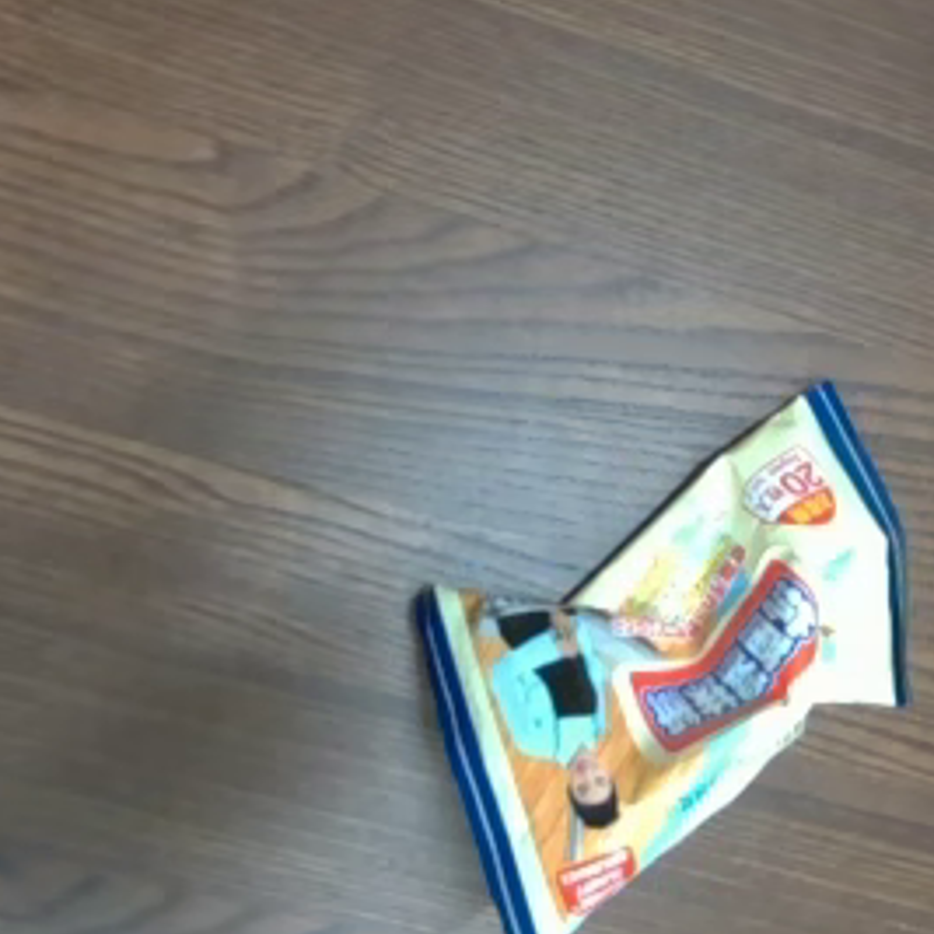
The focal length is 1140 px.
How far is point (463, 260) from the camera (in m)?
0.460
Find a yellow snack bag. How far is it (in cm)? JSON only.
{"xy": [627, 694], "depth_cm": 41.6}
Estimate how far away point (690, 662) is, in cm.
43.0
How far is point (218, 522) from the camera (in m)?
0.440
